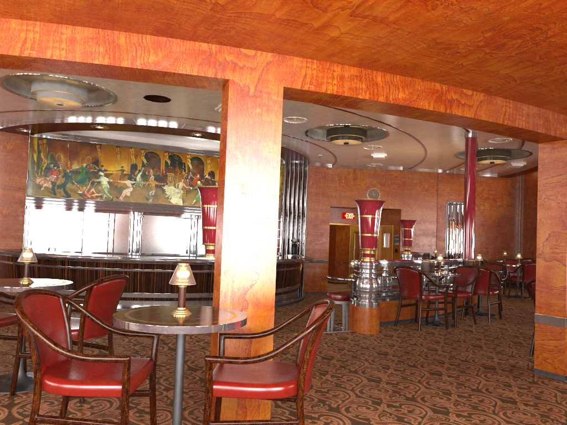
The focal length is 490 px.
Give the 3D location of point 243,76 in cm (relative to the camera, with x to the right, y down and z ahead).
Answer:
(-24, -86, 297)

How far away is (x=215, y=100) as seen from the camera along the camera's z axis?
766cm

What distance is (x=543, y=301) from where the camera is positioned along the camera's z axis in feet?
14.1

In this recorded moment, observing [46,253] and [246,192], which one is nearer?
[246,192]

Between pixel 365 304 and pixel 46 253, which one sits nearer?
pixel 365 304

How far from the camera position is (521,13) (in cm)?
239

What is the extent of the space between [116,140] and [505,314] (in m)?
9.07

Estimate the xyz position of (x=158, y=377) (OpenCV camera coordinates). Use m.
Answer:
(-0.97, 1.22, 3.79)

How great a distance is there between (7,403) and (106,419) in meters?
0.72

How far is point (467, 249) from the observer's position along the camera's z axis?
9169 millimetres

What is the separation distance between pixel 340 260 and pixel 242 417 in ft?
46.5

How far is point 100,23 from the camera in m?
2.69

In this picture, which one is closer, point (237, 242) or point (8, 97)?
point (237, 242)

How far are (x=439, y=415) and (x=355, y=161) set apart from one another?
33.8ft

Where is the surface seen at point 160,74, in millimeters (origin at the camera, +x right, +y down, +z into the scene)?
(-730, -856, 2911)

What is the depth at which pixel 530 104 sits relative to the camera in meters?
3.89

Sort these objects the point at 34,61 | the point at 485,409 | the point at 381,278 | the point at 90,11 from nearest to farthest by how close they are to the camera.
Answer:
the point at 90,11, the point at 34,61, the point at 485,409, the point at 381,278

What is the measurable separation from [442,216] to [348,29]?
1216 centimetres

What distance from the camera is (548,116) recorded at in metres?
4.04

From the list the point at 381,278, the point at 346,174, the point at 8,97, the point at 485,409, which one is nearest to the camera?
the point at 485,409

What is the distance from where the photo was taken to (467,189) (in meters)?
9.22

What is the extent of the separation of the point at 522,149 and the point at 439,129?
8.82 feet

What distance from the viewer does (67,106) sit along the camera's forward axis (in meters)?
7.69
